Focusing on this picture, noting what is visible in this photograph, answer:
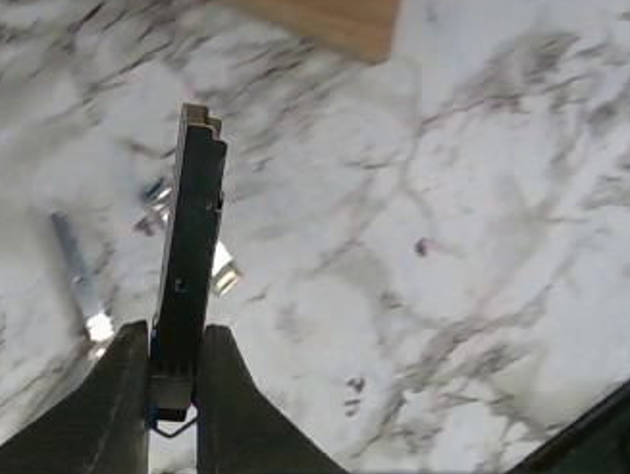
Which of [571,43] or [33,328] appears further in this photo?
[571,43]

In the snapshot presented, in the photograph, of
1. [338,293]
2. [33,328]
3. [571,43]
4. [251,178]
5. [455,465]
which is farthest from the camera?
[571,43]

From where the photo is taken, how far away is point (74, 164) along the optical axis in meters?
0.306

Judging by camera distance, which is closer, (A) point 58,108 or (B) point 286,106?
(A) point 58,108

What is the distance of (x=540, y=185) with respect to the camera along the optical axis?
1.481ft

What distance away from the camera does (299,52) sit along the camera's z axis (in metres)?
0.365

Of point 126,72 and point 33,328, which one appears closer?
point 33,328

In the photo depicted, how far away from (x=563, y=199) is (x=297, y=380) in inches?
7.93

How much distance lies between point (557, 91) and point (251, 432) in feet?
1.347

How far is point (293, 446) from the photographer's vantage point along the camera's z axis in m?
0.088

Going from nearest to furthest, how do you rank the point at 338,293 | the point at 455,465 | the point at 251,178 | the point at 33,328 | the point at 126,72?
1. the point at 33,328
2. the point at 126,72
3. the point at 251,178
4. the point at 338,293
5. the point at 455,465

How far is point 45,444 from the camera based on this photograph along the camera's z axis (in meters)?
0.084

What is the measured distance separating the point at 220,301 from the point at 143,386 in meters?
0.230

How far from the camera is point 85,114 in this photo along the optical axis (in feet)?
1.013

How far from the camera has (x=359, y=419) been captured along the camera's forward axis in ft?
1.259

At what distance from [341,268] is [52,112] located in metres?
0.158

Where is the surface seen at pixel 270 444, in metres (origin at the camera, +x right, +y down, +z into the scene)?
(-0.005, 0.024, 0.088)

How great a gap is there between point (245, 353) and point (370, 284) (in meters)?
0.077

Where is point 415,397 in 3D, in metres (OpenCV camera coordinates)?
(0.051, 0.084, 0.403)

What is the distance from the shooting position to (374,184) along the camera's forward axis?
38.9 centimetres

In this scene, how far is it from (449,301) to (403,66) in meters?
0.126

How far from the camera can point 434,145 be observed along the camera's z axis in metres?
0.409

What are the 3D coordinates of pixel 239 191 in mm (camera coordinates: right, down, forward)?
(-35, -21, 348)
